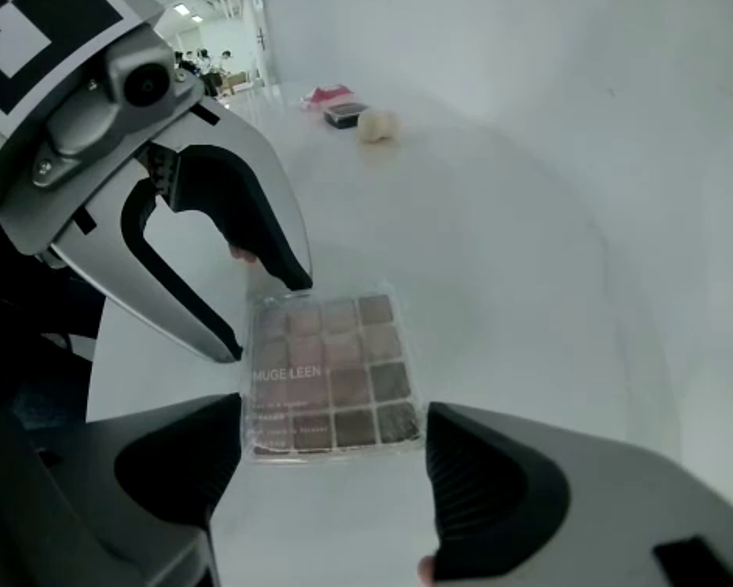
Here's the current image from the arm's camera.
Camera-to-point (285, 234) range (cm)? The depth of point (285, 234) is 11.2 centimeters.
How far does point (543, 245) lie from the point of view of this shot (cm)? The estimated depth of point (543, 245) from the camera is 18.4 centimeters.
need distance point (481, 298) to point (416, 162)
(in cm) Point (481, 298) and point (416, 162) sit about 17.4 centimeters from each other.
Estimate the distance between the camera and point (475, 86). (in cm) The estimated depth of point (475, 86) from the camera is 28.2 centimeters.
please estimate depth for point (522, 249)
(in cm) Judging by eye, point (522, 249) is 18.0 centimeters from the camera.
From the camera, how far is point (246, 119) (cm)? The image puts point (246, 119) at a depth of 34.7 centimeters.
Between point (416, 162) and point (481, 298), what's closest to the camera? Of the two, point (416, 162) and point (481, 298), the one nearest the camera is point (481, 298).
